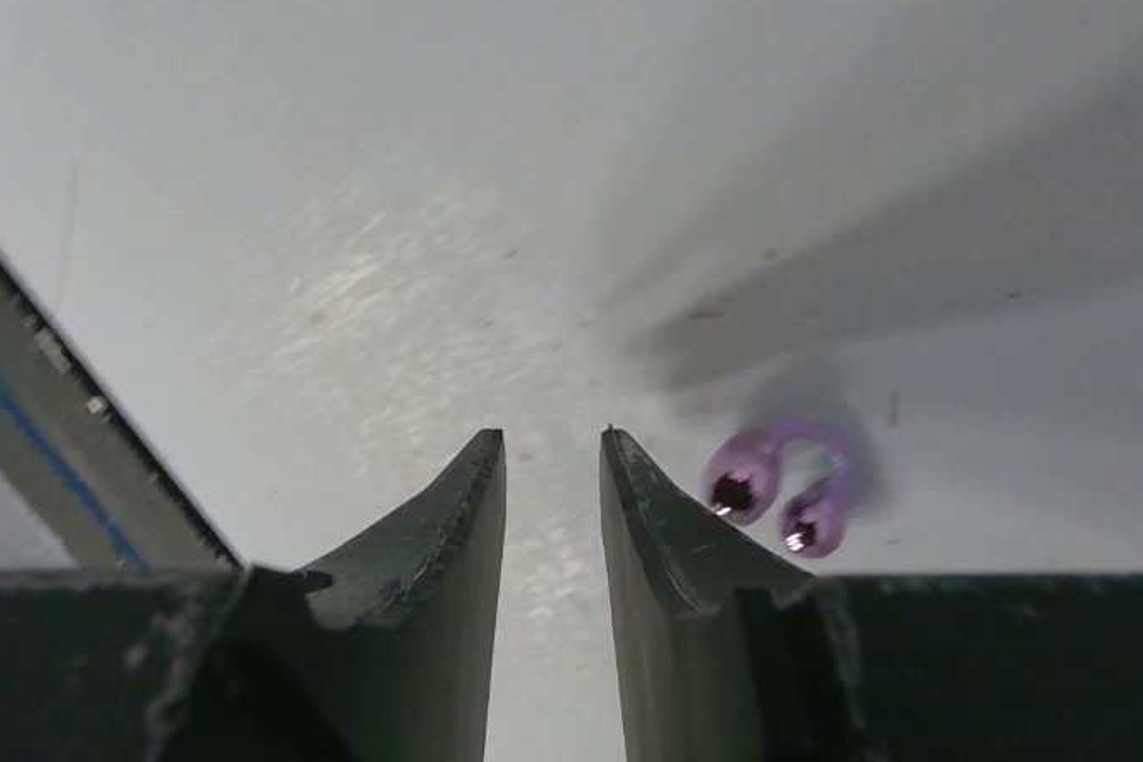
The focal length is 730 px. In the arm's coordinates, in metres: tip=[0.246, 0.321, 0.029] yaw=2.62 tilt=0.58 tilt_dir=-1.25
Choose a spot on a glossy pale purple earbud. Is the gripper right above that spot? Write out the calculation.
Glossy pale purple earbud: pixel (745, 464)
Spot straight below the gripper: (583, 404)
Gap right in the image ≈ 0.037 m
Gap up in the image ≈ -0.001 m
Image right, in the arm's axes = (cos(yaw), sin(yaw)) = (cos(2.62), sin(2.62)) = (-0.867, 0.498)
Image up, in the arm's axes = (-sin(yaw), cos(yaw)) = (-0.498, -0.867)
Move = gap right × image right + gap up × image up = 0.037 × (-0.867, 0.498) + (-0.001) × (-0.498, -0.867) = (-0.032, 0.019) m
New position = tip + move = (0.246, 0.321) + (-0.032, 0.019) = (0.214, 0.340) m
Length of the move = √((-0.032)² + 0.019²) = 0.037 m
Lined up (within 0.02 m)? 0.037 ≥ 0.02, so no
